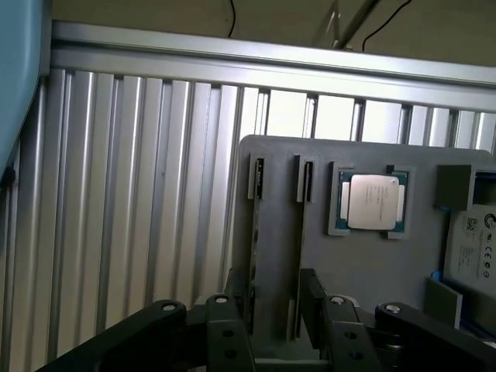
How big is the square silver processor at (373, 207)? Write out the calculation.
True size ≈ 4.1 cm
Edges: (372, 228), (375, 175)
Size in pixels = √((375 − 372)² + (228 − 175)²) = 53 px
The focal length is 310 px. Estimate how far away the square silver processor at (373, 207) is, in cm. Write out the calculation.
Depth = focal length × true size / size in pixels = 310 × 4.1 / 53 = 24.0 cm
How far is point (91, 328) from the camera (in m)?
0.258
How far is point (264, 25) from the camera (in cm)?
105.4
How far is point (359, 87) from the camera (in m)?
0.249
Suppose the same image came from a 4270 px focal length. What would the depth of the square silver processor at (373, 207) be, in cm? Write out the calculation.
Depth = focal length × true size / size in pixels = 4270 × 4.1 / 53 = 330.3 cm
